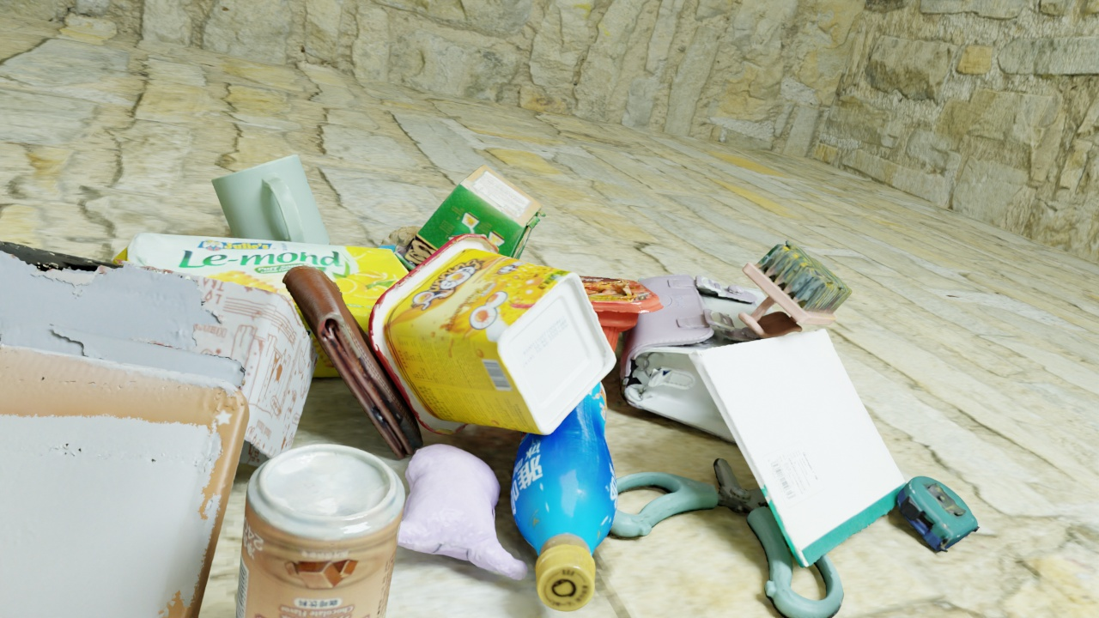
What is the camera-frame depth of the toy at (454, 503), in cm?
46.5
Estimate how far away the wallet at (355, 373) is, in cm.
53.1
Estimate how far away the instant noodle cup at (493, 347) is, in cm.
51.3
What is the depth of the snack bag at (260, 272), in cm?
63.0
